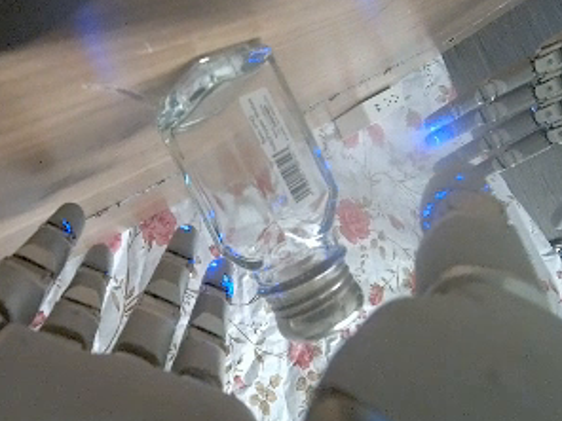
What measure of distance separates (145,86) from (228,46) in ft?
0.106

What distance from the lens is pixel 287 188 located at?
14.9 centimetres

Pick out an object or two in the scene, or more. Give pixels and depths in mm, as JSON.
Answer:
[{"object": "salt shaker", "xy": [253, 165], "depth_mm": 150}]

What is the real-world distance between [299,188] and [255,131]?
0.023 meters

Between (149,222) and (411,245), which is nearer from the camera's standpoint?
(149,222)

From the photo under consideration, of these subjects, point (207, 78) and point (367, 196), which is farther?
point (367, 196)

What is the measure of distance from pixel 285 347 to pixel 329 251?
55.9cm

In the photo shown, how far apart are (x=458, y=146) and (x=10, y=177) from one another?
461 mm

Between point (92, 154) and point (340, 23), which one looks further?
point (340, 23)

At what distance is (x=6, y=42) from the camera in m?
0.073

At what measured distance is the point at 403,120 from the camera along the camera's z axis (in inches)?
41.29

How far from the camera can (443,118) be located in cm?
49.0

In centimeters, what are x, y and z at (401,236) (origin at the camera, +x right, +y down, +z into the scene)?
(21.9, 5.0, 89.7)

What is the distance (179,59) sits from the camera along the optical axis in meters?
0.133

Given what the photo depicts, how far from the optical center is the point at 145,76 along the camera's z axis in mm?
128

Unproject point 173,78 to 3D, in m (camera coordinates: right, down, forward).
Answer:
(-0.038, -0.042, 0.146)

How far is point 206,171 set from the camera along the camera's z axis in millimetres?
156

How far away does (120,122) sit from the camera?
0.151 m
